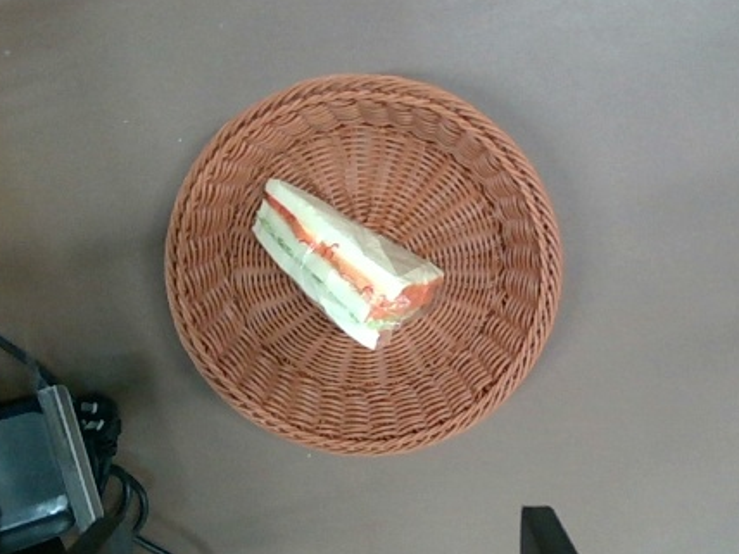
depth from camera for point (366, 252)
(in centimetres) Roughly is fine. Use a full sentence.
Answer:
From where the picture was taken, point (366, 252) is about 47 centimetres away.
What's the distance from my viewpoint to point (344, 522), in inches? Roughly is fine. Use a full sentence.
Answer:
The depth of point (344, 522) is 24 inches.
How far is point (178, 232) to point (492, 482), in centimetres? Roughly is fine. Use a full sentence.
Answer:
Between point (178, 232) and point (492, 482), the distance is 35 centimetres.
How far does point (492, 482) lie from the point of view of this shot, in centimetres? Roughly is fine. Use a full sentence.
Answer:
The z-distance from the camera to point (492, 482) is 60 centimetres.
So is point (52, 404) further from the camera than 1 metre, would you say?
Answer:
no
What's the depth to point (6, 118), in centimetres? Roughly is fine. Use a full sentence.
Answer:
Looking through the camera, point (6, 118) is about 53 centimetres away.
